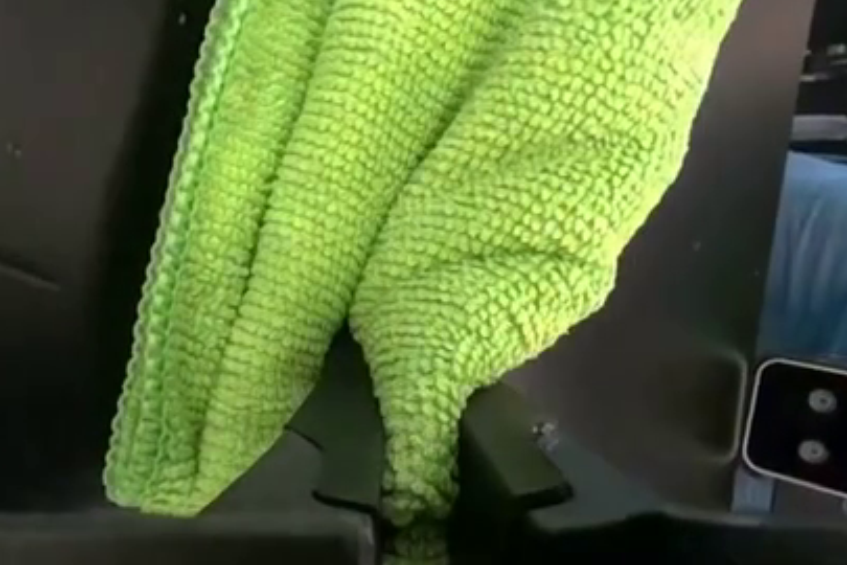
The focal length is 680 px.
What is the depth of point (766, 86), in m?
0.24
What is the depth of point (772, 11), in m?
0.24
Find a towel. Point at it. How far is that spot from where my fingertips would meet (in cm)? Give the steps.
Where the fingertips would meet: pixel (392, 384), depth ≈ 11.0 cm
Towel: pixel (465, 28), depth ≈ 9.9 cm
Ahead = object depth - fingertip depth = 9.9 - 11.0 = -1.1 cm
Right of the fingertips ≈ 1.0 cm
Down from the fingertips ≈ -5.4 cm
Straight-line distance = √(ahead² + right² + down²) = √((-1.1)² + 1.0² + (-5.4)²) = 5.6 cm
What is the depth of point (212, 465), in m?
0.10
